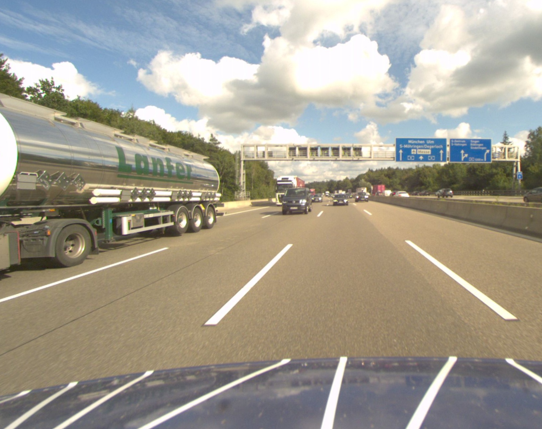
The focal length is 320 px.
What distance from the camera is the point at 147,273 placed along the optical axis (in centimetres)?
811

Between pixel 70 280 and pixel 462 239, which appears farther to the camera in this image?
pixel 462 239

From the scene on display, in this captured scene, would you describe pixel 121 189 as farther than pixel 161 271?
Yes

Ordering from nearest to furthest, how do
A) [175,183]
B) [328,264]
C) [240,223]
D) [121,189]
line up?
1. [328,264]
2. [121,189]
3. [175,183]
4. [240,223]

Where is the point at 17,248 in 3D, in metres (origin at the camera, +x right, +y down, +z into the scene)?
(-4.72, 0.63, 7.66)

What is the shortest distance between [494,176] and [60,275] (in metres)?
79.6

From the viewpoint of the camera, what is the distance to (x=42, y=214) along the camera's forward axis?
8.86 m

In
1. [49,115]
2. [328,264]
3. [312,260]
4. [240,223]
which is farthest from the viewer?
[240,223]

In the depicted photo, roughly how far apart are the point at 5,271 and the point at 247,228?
9.91 metres

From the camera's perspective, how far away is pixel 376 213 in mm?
21966

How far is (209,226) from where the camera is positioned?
52.7 feet

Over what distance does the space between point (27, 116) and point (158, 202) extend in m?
4.46

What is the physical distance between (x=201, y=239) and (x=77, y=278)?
17.5 ft

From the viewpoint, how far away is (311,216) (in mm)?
22068

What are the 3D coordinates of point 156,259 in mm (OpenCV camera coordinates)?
(-2872, 1180, 9658)

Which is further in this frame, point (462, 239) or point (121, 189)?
point (121, 189)

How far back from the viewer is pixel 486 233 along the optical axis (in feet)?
33.3

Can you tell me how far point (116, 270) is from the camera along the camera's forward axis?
875 cm

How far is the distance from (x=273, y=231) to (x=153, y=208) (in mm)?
4791

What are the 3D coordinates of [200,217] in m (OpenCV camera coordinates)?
(-2.86, 0.08, 15.31)

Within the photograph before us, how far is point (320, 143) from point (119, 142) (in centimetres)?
4529

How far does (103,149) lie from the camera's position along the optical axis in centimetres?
1007

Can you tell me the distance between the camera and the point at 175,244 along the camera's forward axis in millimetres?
12277
